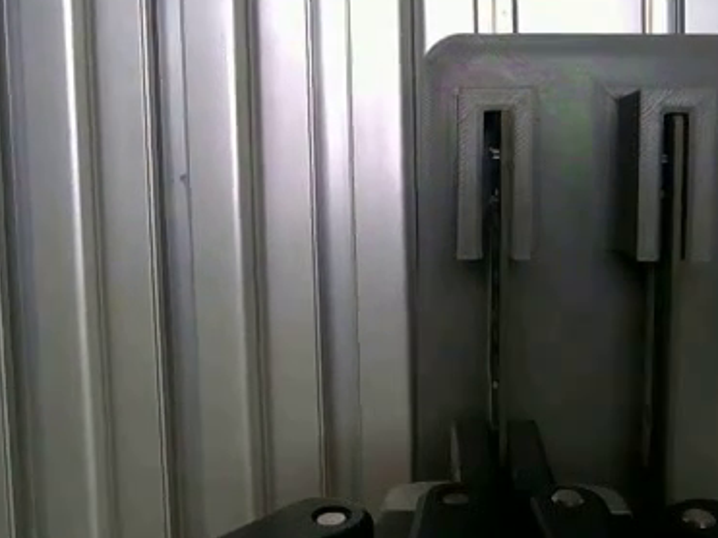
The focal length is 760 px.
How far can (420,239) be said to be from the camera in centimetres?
17.9

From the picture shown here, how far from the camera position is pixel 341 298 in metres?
0.190

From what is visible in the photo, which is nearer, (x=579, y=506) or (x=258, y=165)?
(x=579, y=506)

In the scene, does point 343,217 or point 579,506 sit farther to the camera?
point 343,217

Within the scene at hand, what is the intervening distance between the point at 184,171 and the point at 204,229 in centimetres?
1.5

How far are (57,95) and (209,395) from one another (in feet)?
0.271

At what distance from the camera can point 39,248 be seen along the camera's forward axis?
0.197 metres

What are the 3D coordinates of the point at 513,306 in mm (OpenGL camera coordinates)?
(36, -9, -175)

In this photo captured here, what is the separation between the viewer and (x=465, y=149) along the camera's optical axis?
0.494 ft

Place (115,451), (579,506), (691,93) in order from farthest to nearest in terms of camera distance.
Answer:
(115,451)
(691,93)
(579,506)

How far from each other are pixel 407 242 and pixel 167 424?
0.076 meters

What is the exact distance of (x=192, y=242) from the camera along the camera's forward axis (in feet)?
0.628

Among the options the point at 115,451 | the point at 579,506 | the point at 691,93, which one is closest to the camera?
the point at 579,506

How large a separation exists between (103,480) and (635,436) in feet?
0.433

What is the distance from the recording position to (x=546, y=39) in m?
0.168

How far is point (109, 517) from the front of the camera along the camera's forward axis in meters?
0.202

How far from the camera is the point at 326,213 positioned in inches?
7.38

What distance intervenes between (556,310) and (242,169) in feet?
0.270

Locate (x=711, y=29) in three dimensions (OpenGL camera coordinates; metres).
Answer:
(0.082, 0.056, -0.168)

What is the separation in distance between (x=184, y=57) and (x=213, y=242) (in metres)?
0.046

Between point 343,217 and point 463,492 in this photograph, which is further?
point 343,217

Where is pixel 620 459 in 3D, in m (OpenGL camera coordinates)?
(0.061, -0.045, -0.175)

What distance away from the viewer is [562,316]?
0.174 metres
